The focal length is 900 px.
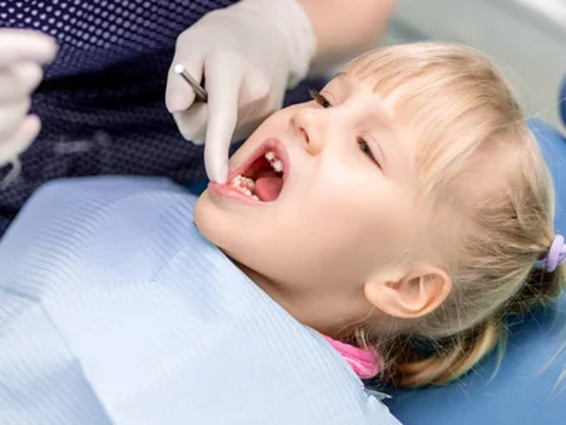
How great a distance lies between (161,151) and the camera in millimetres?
1125

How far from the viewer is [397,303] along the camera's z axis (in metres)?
0.90

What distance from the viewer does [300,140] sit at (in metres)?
0.88

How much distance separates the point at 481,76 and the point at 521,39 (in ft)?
2.81

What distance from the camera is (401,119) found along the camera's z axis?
87 centimetres

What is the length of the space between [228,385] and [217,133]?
0.24 meters

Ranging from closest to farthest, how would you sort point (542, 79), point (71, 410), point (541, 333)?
point (71, 410) → point (541, 333) → point (542, 79)

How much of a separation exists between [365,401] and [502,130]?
0.97ft

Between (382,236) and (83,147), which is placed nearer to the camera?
(382,236)

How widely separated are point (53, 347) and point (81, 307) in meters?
0.05

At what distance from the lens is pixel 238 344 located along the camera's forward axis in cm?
84

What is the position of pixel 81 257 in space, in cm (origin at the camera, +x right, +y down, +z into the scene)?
(-20, 5, 89)

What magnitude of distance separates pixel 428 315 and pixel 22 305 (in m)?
0.42

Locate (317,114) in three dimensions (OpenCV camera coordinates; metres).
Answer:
(0.03, -0.10, 0.88)

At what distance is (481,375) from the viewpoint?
0.96m

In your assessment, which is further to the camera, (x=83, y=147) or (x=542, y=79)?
(x=542, y=79)

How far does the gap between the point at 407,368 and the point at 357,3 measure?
45 centimetres

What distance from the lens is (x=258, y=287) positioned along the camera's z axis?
90cm

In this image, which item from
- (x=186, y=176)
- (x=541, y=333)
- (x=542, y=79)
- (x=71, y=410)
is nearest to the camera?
(x=71, y=410)

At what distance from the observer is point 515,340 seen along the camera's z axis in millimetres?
984

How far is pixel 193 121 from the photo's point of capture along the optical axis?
94 centimetres

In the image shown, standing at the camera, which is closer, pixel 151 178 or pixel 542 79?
pixel 151 178

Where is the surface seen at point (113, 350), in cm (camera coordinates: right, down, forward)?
(-16, 13, 82)
